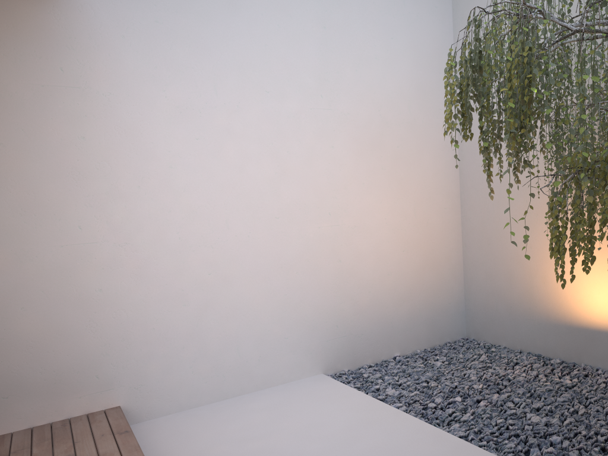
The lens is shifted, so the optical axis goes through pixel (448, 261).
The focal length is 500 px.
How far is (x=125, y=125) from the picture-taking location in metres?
2.97

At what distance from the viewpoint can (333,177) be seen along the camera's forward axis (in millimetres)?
3829

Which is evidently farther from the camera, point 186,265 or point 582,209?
point 186,265

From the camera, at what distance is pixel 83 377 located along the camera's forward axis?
2.89 metres

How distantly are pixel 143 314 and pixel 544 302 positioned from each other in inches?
110

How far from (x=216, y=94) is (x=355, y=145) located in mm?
1048

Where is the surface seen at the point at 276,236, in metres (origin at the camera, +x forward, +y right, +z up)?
(3.57, -1.21, 0.18)

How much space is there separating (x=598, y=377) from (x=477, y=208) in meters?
1.83

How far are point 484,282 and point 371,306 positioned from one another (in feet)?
3.44

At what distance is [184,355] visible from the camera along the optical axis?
10.6 feet

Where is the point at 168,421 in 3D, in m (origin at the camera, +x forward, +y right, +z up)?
(3.07, -1.68, -0.98)

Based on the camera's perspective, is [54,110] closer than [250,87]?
Yes

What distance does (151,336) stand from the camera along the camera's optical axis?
10.2ft

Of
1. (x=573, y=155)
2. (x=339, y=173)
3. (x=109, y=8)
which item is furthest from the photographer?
(x=339, y=173)

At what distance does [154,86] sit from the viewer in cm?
305

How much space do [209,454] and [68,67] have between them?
7.49ft

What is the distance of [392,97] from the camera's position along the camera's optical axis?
4129 mm

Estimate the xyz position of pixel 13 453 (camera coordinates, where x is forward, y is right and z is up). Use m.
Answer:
(2.43, -2.08, -0.93)

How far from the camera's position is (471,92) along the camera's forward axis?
6.89ft

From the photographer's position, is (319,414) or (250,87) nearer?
(319,414)

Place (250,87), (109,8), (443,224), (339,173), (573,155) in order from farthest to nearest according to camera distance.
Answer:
(443,224)
(339,173)
(250,87)
(109,8)
(573,155)

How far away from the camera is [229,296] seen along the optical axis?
11.1ft

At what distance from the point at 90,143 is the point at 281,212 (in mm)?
1168
